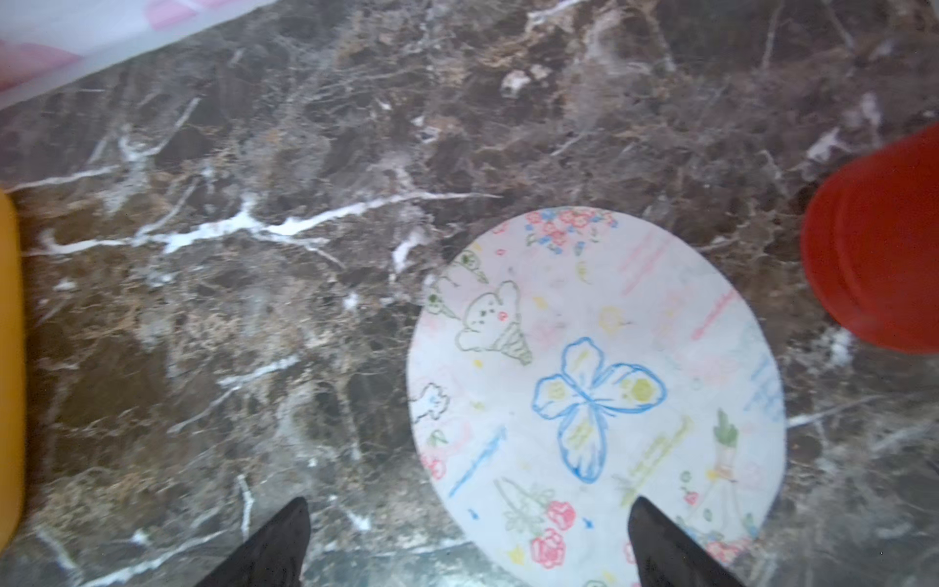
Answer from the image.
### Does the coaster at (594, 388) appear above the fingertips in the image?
Yes.

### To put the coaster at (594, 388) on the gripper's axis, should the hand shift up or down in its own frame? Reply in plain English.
To aim directly at the coaster at (594, 388), the end effector must shift, in its own frame, down.

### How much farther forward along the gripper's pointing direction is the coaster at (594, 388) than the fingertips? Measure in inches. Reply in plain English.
Projected onto the approach axis, the distance from the fingertips to the coaster at (594, 388) comes to 2.6 inches.

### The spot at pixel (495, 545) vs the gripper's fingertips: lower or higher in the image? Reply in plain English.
In the image, the spot at pixel (495, 545) appears lower than the gripper's fingertips.

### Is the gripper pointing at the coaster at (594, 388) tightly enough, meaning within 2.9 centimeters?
No

